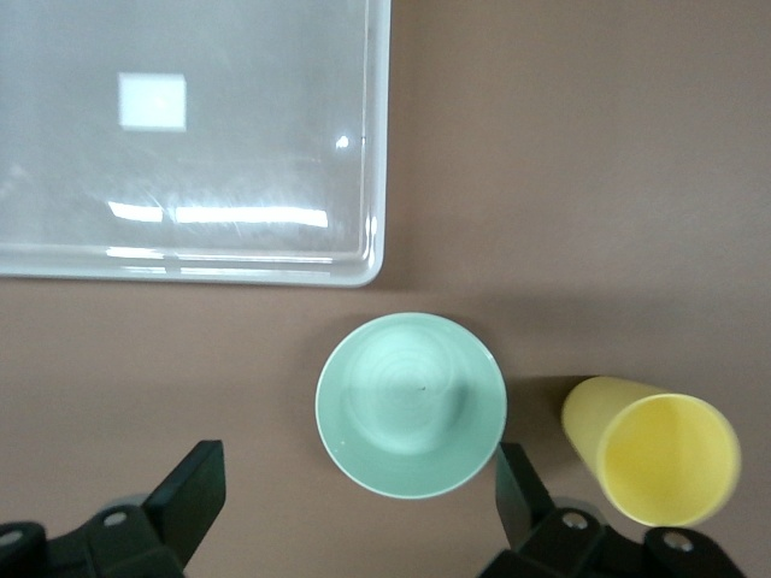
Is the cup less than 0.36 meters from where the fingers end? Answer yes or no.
yes
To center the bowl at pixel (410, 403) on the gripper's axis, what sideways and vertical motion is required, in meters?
right by 0.025 meters / down by 0.030 meters
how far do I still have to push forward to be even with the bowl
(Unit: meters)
approximately 0.165 meters
